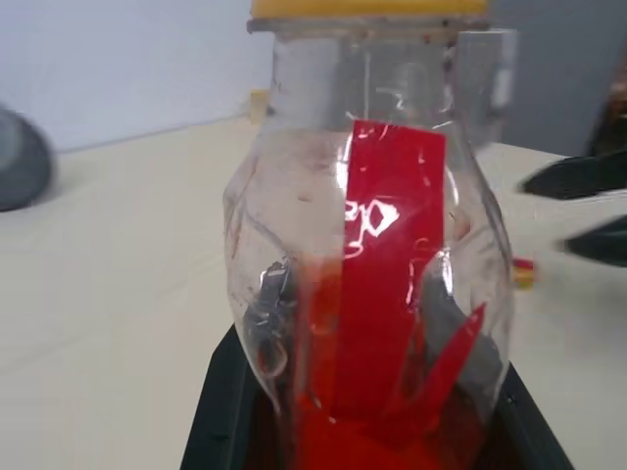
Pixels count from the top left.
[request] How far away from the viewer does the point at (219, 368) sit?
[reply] Approximately 6.5 centimeters.
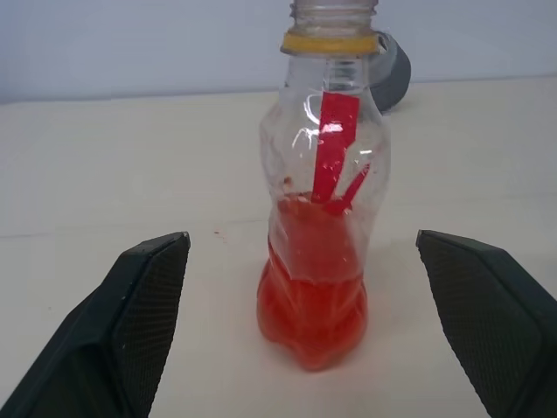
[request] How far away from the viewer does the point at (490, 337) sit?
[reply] Approximately 6.9 centimeters.
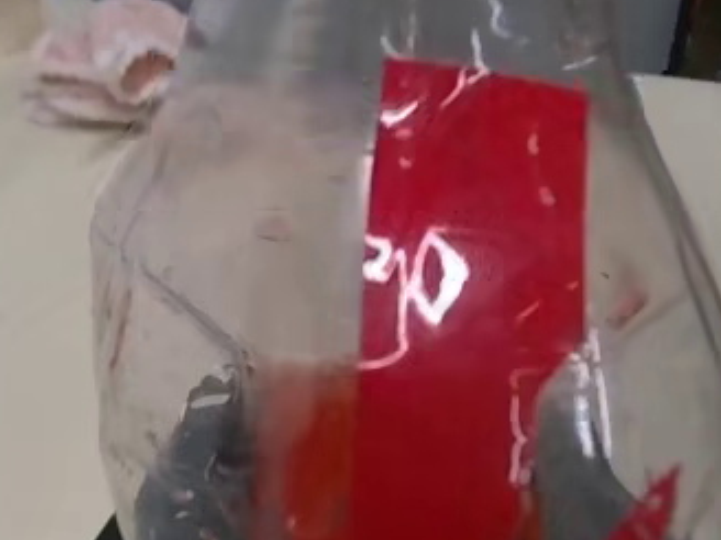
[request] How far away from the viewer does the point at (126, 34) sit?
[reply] Approximately 51.2 centimeters.
